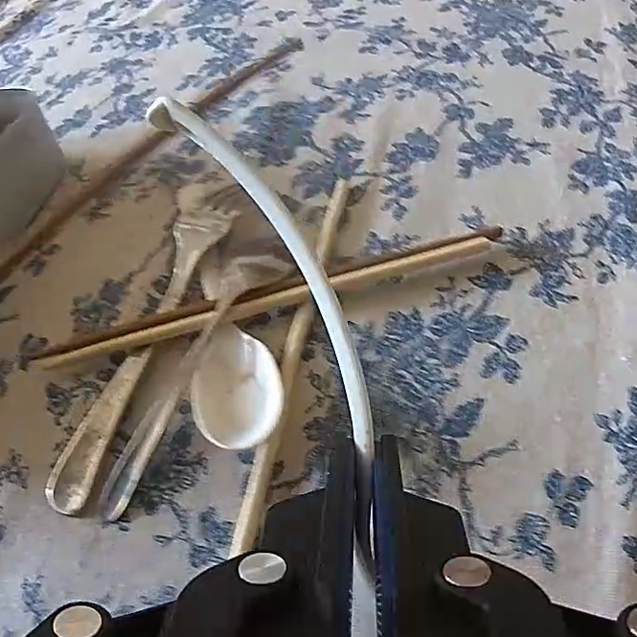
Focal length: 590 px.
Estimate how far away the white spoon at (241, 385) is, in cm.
22.1
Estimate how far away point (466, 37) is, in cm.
36.4
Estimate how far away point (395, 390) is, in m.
0.215
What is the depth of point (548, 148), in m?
0.290
